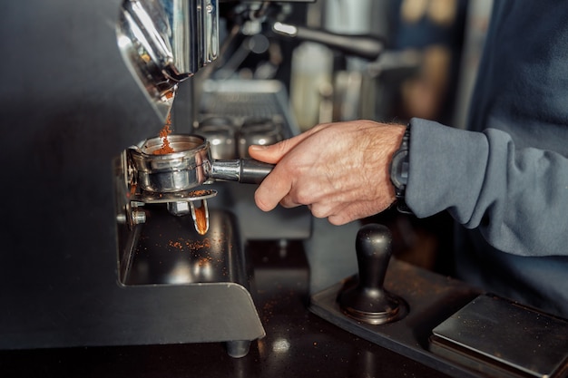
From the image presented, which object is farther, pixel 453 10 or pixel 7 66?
pixel 453 10

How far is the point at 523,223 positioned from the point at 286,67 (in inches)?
60.1

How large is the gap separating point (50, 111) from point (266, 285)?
418 mm

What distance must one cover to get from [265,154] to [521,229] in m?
0.33

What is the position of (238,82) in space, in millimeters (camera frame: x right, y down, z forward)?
(-159, -369, 2010)

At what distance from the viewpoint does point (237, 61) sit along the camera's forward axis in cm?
220

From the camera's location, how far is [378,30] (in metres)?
3.94

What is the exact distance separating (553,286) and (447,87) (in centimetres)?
319

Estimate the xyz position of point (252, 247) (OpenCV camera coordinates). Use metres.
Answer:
(-0.05, 0.10, 1.00)

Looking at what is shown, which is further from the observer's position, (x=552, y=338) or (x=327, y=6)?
(x=327, y=6)

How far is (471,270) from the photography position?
3.35 ft

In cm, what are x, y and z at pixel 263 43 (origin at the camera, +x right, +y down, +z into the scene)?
(-8, -55, 220)

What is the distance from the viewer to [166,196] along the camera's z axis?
650mm

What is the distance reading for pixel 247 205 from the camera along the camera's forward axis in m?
0.96

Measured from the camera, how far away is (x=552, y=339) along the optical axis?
2.16 feet

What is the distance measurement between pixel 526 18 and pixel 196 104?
61 cm

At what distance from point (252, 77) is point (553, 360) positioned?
177 centimetres

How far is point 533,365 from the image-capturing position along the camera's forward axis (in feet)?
1.99

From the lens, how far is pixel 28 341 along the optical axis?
63 centimetres

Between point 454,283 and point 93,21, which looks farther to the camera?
point 454,283

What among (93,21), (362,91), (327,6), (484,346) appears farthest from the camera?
(327,6)

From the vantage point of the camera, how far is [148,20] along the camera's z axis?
56 centimetres

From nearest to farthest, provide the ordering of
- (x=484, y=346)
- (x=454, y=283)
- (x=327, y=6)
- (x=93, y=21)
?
(x=93, y=21) → (x=484, y=346) → (x=454, y=283) → (x=327, y=6)
